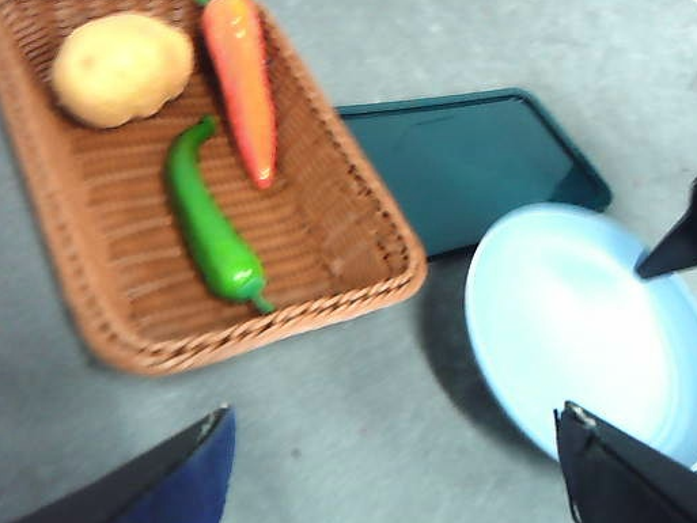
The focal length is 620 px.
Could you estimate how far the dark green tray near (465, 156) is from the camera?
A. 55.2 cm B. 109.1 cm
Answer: A
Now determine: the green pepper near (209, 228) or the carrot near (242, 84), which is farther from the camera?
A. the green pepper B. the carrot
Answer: B
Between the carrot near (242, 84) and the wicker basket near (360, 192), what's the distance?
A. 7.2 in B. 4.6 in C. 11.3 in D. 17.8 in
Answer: B
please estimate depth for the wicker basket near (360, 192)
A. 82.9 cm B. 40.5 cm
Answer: B
